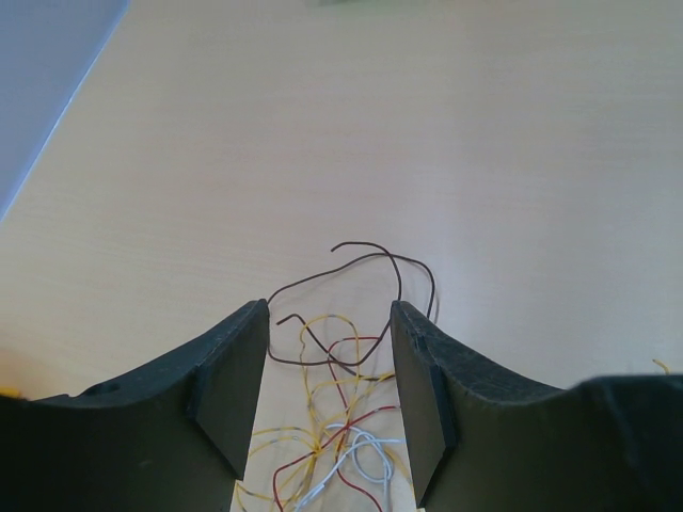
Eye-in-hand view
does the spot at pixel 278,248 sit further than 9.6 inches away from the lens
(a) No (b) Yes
(b)

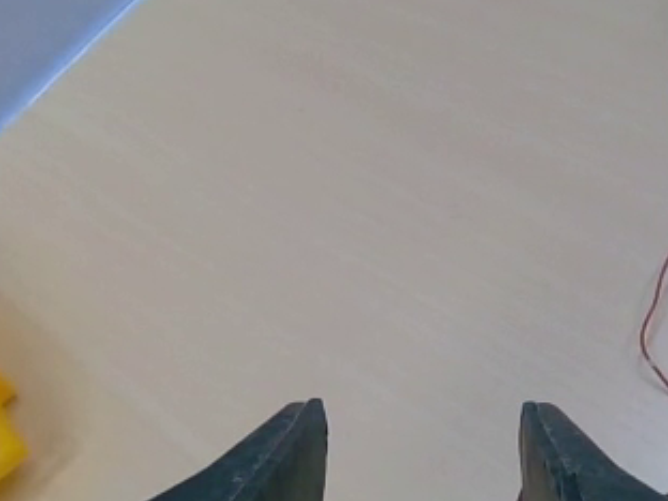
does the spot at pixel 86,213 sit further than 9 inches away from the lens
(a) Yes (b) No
(a)

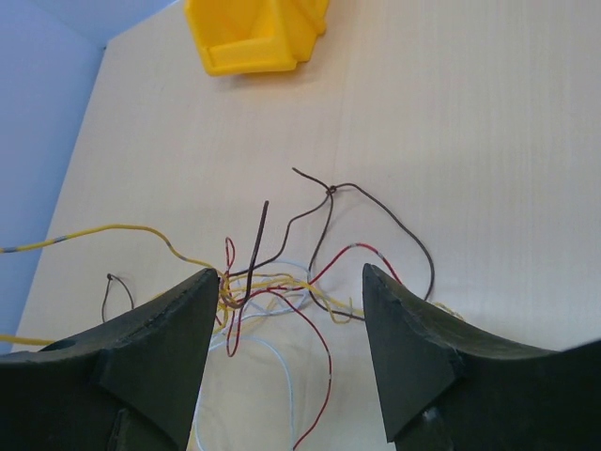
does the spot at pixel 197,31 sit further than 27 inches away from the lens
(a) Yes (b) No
(b)

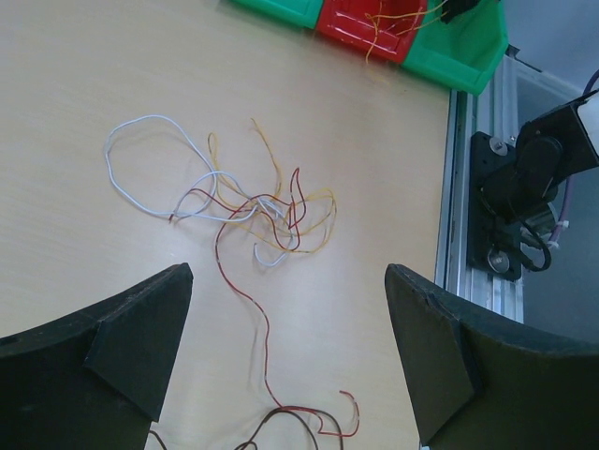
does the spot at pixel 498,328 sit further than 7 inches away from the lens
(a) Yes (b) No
(b)

